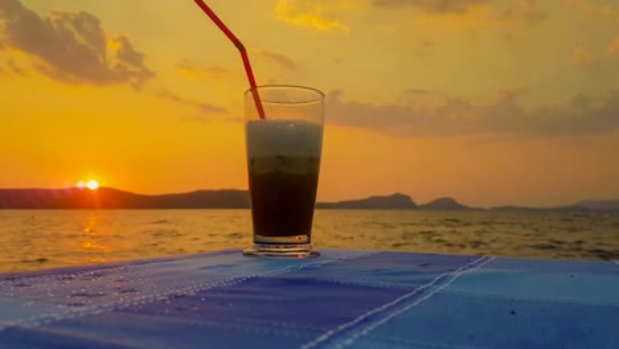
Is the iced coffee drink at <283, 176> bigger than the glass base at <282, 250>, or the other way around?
The iced coffee drink.
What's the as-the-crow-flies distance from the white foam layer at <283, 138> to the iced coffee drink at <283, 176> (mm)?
Roughly 34 millimetres.
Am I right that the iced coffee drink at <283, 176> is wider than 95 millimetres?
No.
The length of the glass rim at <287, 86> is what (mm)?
Roughly 72 millimetres.
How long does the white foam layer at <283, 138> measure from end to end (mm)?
Roughly 66 millimetres.
